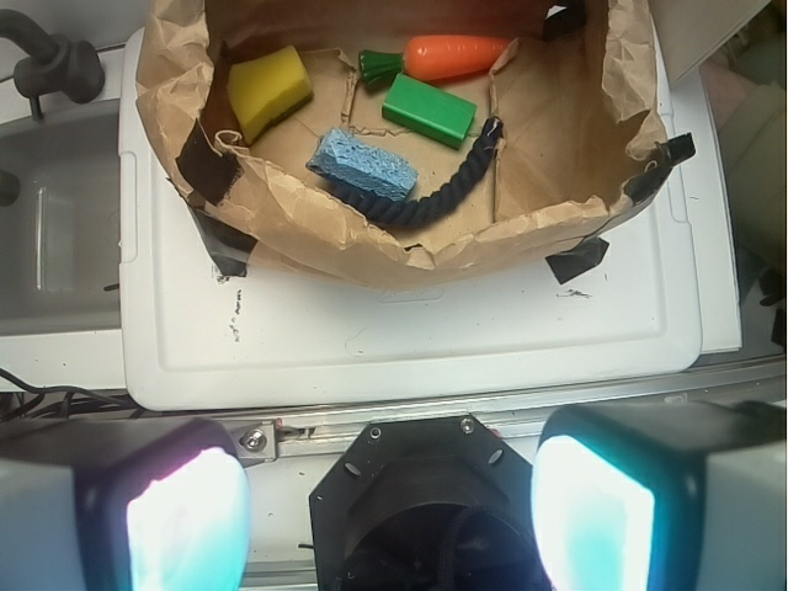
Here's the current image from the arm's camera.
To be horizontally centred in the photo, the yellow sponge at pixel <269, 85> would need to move right.
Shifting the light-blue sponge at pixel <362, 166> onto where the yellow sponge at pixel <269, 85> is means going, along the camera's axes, 6.3 cm left, 6.0 cm up and 1.3 cm forward.
